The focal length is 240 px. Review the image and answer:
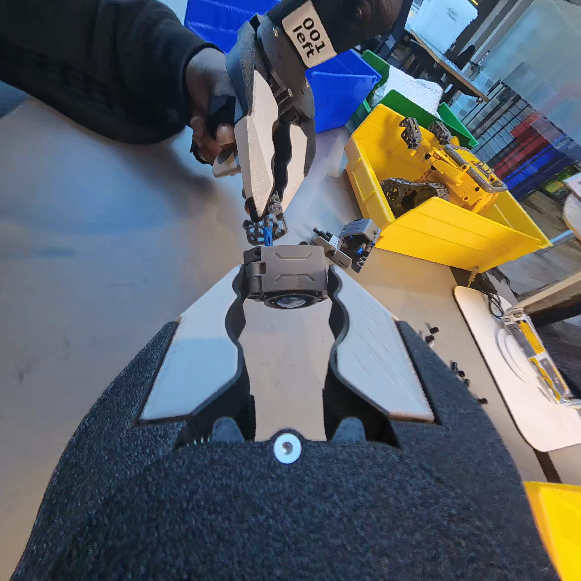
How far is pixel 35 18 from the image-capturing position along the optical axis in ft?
0.700

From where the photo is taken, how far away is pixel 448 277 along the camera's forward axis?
40.3 cm

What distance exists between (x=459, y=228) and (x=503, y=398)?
22.4 centimetres

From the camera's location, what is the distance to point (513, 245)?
0.373 metres

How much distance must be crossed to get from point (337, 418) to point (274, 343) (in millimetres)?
78

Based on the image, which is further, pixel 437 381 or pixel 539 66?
pixel 539 66

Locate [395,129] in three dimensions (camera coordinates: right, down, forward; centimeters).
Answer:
(17.2, -26.4, 40.0)

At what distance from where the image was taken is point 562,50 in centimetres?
342.4

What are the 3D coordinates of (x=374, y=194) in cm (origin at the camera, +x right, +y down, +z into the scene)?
(11.6, -13.2, 33.4)

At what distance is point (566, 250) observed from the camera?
3.917 meters

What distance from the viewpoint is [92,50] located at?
230 millimetres

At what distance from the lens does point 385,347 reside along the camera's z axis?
8.1cm

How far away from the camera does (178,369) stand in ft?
0.240

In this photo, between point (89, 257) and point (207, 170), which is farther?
point (207, 170)

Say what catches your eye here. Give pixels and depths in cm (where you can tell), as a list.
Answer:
- boxy grey module (287,274): 12.2 cm
- ribbed grey subassembly (344,245)
- blue pin (267,235): 15.0 cm
- glossy yellow bin (440,232): 33.0 cm

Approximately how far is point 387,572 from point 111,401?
0.069 m

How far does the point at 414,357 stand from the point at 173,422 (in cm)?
7.1

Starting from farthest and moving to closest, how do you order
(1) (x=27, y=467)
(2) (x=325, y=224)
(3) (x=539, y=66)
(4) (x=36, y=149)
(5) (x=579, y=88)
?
(3) (x=539, y=66) → (5) (x=579, y=88) → (2) (x=325, y=224) → (4) (x=36, y=149) → (1) (x=27, y=467)
